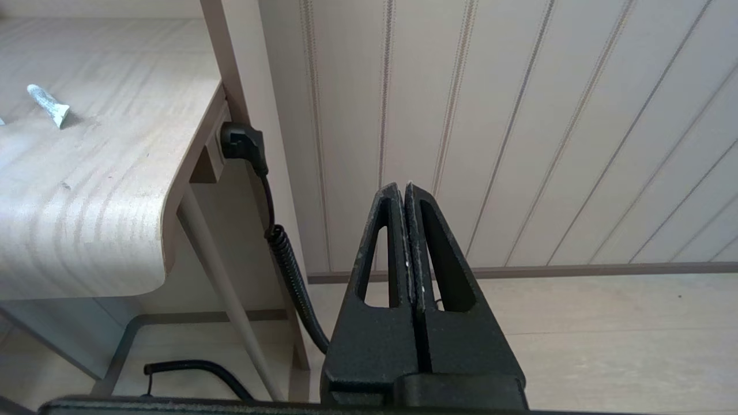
how far away is the stick at 48,105 from the camera in this shot
Answer:
Close to 11.8 inches.
Check whether the point at 715,363 lies at a greater depth than the point at 113,128. Reply YES or NO.
Answer:
YES
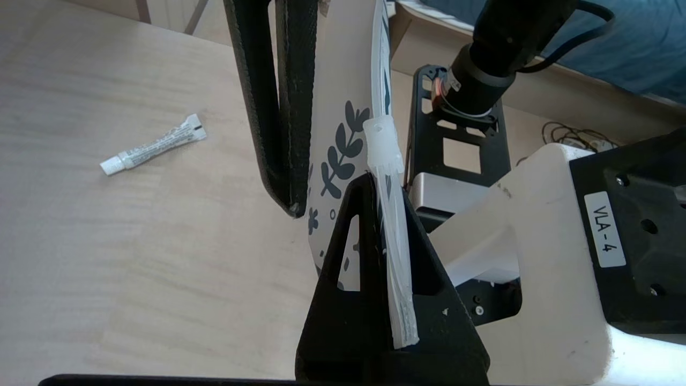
how far away is the point at 168,278 from the camera in this shot
Answer:
Close to 8.9 inches.
Check whether the point at 431,28 lies at a greater depth than the point at 80,146. Reply YES or NO.
Answer:
YES
